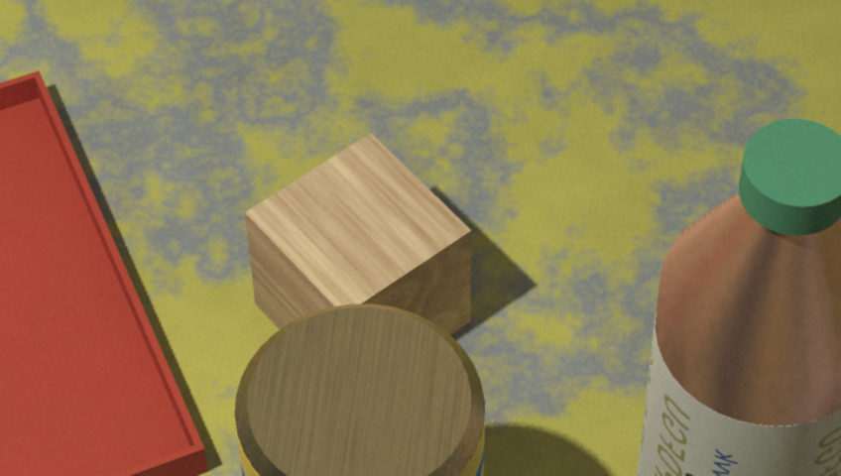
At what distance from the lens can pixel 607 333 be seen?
0.881 meters

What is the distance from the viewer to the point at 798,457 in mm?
734

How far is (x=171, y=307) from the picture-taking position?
0.889 meters

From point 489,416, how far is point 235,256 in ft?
0.373

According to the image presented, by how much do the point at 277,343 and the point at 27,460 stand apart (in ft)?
0.469

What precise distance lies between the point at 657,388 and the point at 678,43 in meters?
0.246

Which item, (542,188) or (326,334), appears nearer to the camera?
(326,334)

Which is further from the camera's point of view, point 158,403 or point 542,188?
point 542,188

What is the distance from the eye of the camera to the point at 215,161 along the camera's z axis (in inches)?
36.54

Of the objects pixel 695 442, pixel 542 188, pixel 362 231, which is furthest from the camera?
pixel 542 188

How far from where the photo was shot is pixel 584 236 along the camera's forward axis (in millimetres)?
906

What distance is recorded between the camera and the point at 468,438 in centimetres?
72.9

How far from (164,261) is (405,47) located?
133 mm

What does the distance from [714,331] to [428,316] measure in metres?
0.178

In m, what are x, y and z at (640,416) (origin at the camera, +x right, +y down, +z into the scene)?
(0.076, 0.061, 0.861)

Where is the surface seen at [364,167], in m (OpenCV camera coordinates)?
(-0.019, -0.024, 0.857)

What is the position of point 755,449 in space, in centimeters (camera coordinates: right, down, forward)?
(9.8, 6.2, 72.9)

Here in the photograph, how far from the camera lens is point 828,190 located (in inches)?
26.24

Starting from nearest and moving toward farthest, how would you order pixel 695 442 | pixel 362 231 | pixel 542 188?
pixel 695 442 < pixel 362 231 < pixel 542 188

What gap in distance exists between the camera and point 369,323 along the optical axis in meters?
0.751

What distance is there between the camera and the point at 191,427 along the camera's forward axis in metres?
0.842

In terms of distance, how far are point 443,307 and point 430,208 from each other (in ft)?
0.127
